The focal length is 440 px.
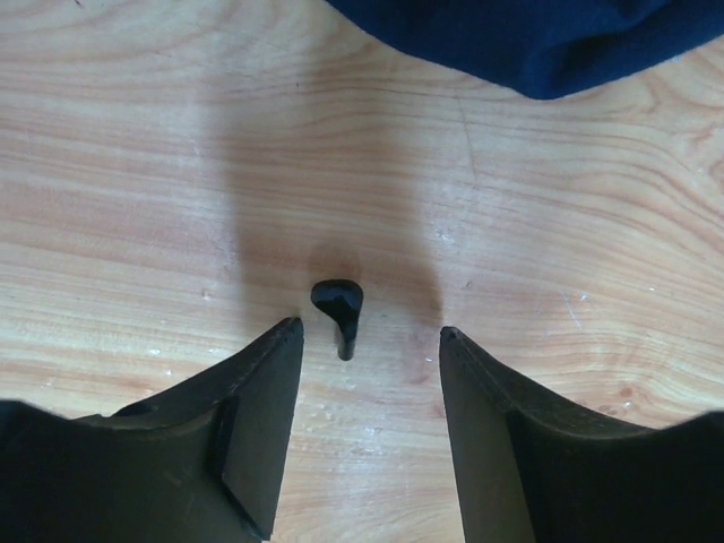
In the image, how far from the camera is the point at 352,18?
0.274 ft

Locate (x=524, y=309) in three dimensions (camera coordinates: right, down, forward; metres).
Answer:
(0.055, 0.012, 0.156)

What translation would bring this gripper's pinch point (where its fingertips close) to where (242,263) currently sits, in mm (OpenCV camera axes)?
(-39, -22, -11)

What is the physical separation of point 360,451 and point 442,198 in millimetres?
111

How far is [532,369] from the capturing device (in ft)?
0.558

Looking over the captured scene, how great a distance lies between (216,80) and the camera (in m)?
0.113

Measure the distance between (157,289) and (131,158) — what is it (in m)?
0.041

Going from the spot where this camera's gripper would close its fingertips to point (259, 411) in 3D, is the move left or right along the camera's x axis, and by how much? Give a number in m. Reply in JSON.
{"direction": "left", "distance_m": 0.023}

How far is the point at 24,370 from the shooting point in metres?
0.149

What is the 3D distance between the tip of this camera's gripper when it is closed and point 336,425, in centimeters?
4.9

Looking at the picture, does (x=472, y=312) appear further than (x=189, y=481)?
Yes

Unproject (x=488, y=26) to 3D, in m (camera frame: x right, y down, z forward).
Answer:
(0.021, -0.043, 0.076)

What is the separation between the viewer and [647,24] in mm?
78

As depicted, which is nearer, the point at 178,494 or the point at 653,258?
the point at 178,494

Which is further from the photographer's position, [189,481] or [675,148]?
[675,148]

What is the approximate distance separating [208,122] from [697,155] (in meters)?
0.146

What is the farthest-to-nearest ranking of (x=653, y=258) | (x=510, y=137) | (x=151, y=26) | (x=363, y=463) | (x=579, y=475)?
(x=363, y=463) → (x=653, y=258) → (x=510, y=137) → (x=151, y=26) → (x=579, y=475)

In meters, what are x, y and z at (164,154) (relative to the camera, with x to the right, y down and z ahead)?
(-0.056, -0.033, 0.120)

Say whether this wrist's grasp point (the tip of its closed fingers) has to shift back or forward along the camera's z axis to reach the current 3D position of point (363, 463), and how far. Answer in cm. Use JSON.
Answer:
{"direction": "forward", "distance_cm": 3.7}

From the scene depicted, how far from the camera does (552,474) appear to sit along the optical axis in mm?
54

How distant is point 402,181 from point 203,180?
0.187ft

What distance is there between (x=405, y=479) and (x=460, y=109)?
0.154 meters

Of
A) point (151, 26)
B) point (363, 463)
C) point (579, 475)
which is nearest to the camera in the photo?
point (579, 475)

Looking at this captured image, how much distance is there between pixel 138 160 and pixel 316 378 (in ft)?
0.303

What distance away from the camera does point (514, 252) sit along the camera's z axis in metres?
0.145

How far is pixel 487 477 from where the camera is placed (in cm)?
8.2

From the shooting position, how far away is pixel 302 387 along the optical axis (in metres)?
0.164
